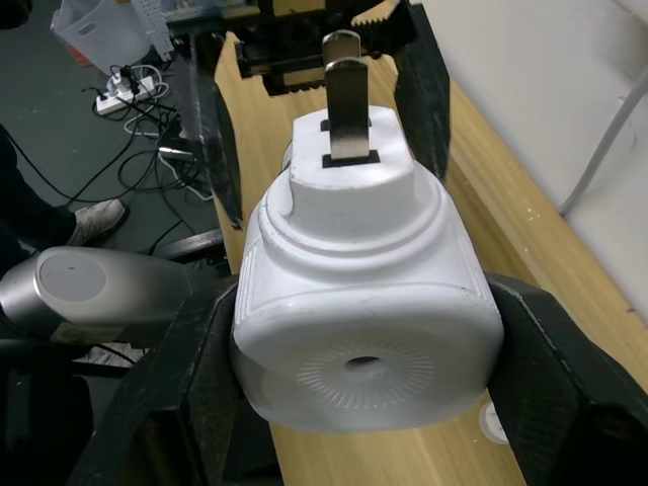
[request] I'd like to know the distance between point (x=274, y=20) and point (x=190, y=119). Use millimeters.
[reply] 51 millimeters
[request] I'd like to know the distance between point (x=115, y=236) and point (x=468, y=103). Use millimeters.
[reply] 1126 millimeters
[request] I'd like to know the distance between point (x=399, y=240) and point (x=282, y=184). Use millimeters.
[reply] 27 millimeters
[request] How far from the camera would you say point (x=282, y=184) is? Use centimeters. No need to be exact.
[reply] 8 centimeters
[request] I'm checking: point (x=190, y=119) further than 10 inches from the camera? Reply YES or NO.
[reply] NO
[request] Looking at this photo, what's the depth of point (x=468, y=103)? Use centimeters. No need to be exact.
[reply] 43 centimeters
